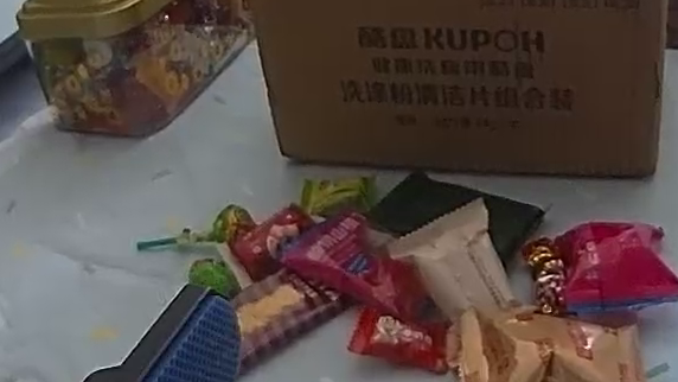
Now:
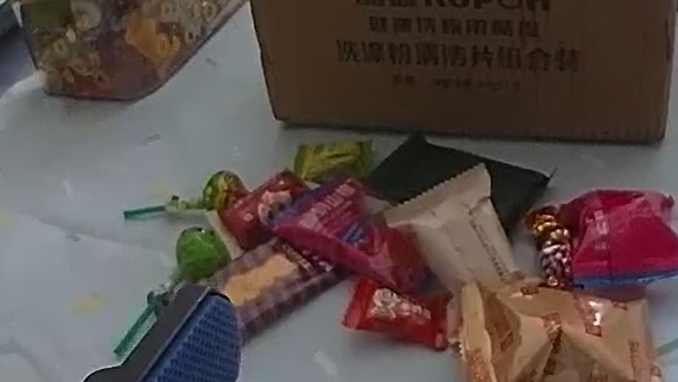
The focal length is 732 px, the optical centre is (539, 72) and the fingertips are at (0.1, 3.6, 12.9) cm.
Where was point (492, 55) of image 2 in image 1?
[489, 95]
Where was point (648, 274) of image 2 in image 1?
[638, 302]
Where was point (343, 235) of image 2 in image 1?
[348, 266]
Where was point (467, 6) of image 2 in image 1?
[465, 48]
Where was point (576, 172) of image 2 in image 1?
[570, 205]
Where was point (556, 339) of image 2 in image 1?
[549, 362]
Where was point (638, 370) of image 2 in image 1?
out of view
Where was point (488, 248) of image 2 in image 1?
[486, 278]
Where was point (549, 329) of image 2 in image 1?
[542, 353]
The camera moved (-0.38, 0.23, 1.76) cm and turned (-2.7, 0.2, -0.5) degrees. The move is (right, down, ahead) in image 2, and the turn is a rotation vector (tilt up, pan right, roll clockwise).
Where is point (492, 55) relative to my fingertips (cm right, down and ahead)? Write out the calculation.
In image 1: (489, 95)
Lens distortion: small
Corrected for the turn = (489, 95) rotated by (2.7, -0.2, 0.5) degrees = (486, 60)
Shift in x = 486 − 492 = -6 px, too small to triangulate
Estimated depth ≈ 38.5 cm
Right of the camera = (x − centre x) × depth / focal length = (492 − 539) × 38.5 / 732 = -2.5 cm
Down from the camera = (y − centre y) × depth / focal length = (55 − 72) × 38.5 / 732 = -0.9 cm
Offset = (right, down, depth) − fingertips = (-2.5, -0.9, 38.5) − (0.1, 3.6, 12.9) = (-2.6, -4.5, 25.6) cm
Between the fingers? no
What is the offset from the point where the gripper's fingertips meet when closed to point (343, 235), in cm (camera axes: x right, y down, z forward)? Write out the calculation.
In image 1: (348, 266)
Lens distortion: small
Corrected for the turn = (348, 266) rotated by (2.7, -0.2, 0.5) degrees = (346, 228)
Shift in y = 228 − 235 = -7 px, too small to triangulate
Estimated depth ≈ 32.2 cm
Right of the camera ≈ -9.0 cm
Down from the camera ≈ 7.5 cm
Offset = (right, down, depth) − fingertips = (-9.0, 7.5, 32.2) − (0.1, 3.6, 12.9) = (-9.1, 3.9, 19.3) cm
Between the fingers? no
